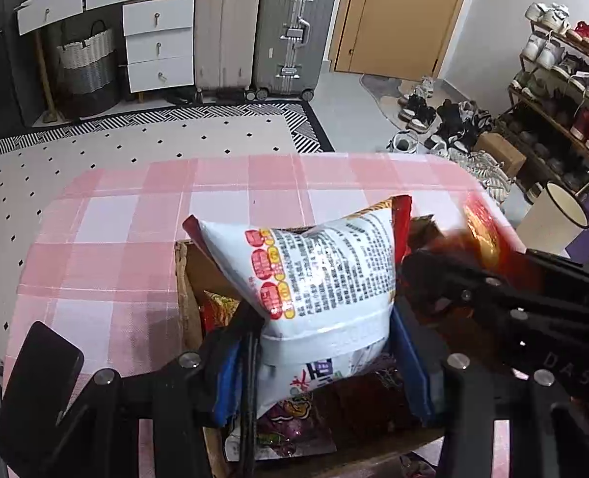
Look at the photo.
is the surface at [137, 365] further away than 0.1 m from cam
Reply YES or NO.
YES
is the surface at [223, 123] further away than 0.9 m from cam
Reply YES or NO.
YES
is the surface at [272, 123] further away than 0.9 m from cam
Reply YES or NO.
YES
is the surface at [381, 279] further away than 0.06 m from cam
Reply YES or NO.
YES
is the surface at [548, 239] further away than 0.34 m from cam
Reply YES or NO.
YES
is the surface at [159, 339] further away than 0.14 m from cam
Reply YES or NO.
YES
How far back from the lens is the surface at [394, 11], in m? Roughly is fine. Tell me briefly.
It's 1.55 m away.
